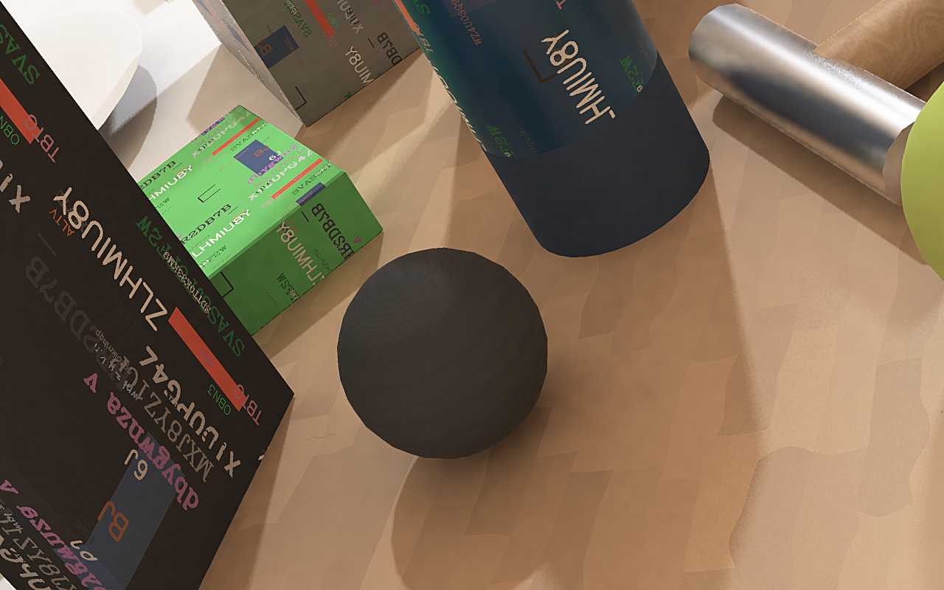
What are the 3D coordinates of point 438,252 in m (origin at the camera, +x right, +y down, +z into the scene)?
(-0.009, -0.011, 0.461)

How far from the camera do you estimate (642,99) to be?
501mm

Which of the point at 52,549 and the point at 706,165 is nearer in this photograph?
the point at 52,549

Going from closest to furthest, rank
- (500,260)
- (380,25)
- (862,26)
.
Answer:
(862,26) < (500,260) < (380,25)

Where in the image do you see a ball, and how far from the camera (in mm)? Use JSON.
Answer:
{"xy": [442, 353], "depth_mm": 442}

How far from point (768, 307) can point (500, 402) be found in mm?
77

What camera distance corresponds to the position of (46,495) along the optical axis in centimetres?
44.9

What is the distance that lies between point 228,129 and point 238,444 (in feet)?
0.56

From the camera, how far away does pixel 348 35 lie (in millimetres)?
673

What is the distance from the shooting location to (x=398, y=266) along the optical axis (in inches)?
18.06

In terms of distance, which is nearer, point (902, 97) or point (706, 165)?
point (902, 97)

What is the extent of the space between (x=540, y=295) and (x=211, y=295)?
0.10 meters

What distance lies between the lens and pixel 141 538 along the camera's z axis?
1.562ft

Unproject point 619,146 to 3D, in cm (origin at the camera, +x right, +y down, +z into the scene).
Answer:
(4.2, -4.3, 50.1)

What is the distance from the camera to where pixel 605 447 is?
1.492 ft

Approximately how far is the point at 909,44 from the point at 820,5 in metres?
0.08

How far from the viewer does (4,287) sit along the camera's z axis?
448mm

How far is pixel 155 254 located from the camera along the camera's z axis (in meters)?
0.50
